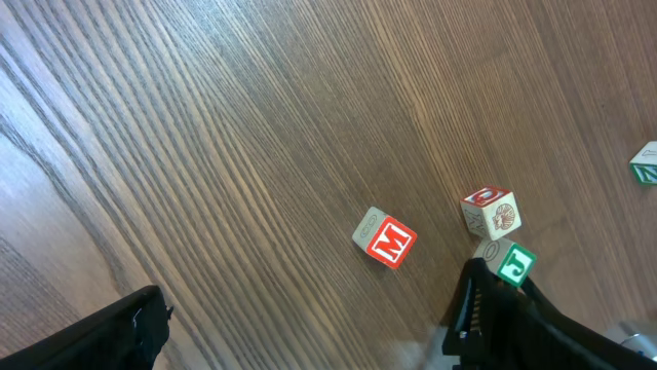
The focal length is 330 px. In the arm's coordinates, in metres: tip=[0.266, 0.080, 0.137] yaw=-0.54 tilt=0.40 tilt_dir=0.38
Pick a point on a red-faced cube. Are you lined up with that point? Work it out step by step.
Red-faced cube: at (384, 237)
Where the gripper would land: (276, 203)
Gap right in the image ≈ 0.072 m
Gap up in the image ≈ -0.021 m
Image right, in the arm's axes = (cos(yaw), sin(yaw)) = (cos(-0.54), sin(-0.54)) = (0.858, -0.514)
Image up, in the arm's axes = (-sin(yaw), cos(yaw)) = (0.514, 0.858)
Move = gap right × image right + gap up × image up = 0.072 × (0.858, -0.514) + (-0.021) × (0.514, 0.858) = (0.051, -0.055) m
Goal = tip + move = (0.266, 0.080) + (0.051, -0.055) = (0.317, 0.025) m
Length of the move = √(0.051² + (-0.055)²) = 0.075 m
Lined up (within 0.02 m)? 0.075 ≥ 0.02, so no
